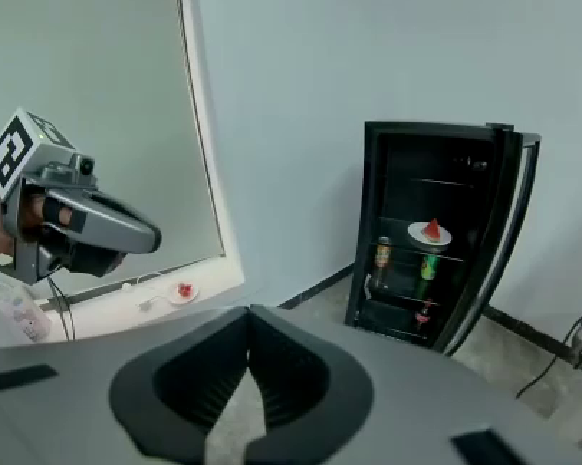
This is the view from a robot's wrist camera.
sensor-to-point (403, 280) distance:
94.9 centimetres
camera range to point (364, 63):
96.4 centimetres
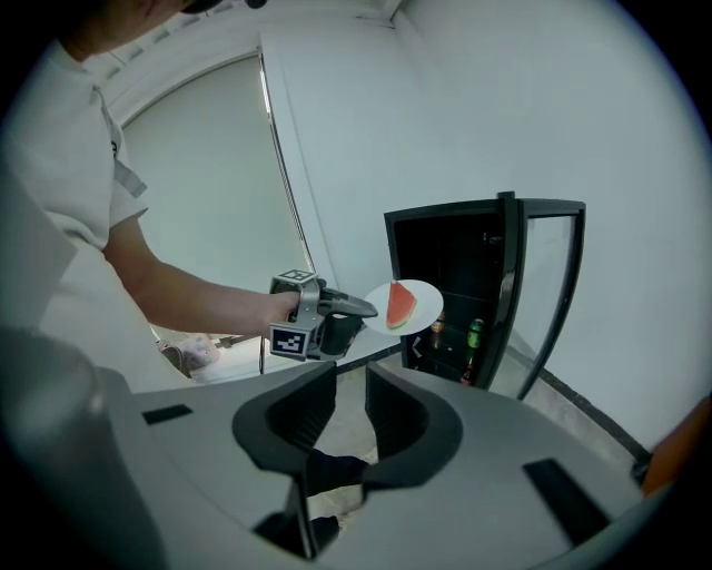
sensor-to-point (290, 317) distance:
24.0 centimetres
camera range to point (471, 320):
67.6 centimetres
